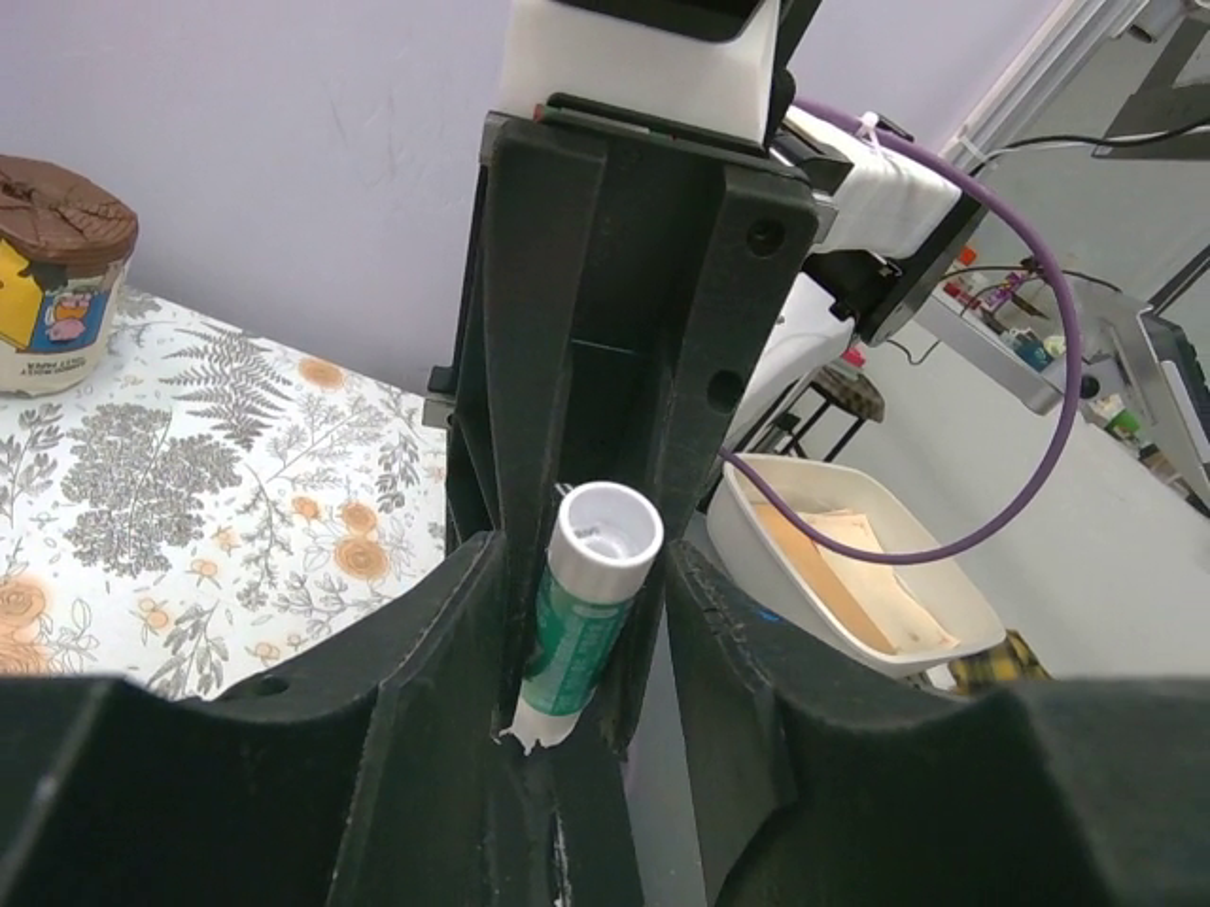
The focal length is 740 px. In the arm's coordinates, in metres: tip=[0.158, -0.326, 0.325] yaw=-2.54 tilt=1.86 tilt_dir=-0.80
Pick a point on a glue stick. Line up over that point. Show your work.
Glue stick: pixel (607, 539)
Spot straight below the gripper: (583, 549)
Error right in the image ≈ 0.000 m
Error up in the image ≈ -0.009 m
Image right, in the arm's axes = (cos(yaw), sin(yaw)) = (cos(-2.54), sin(-2.54)) = (-0.824, -0.566)
Image up, in the arm's axes = (-sin(yaw), cos(yaw)) = (0.566, -0.824)
Move = error right × image right + error up × image up = 0.000 × (-0.824, -0.566) + (-0.009) × (0.566, -0.824) = (-0.005, 0.007) m
New position = tip + move = (0.158, -0.326) + (-0.005, 0.007) = (0.153, -0.319) m
Length of the move = √((-0.005)² + 0.007²) = 0.009 m
Lined up already (within 0.02 m)? 0.009 < 0.02, so yes
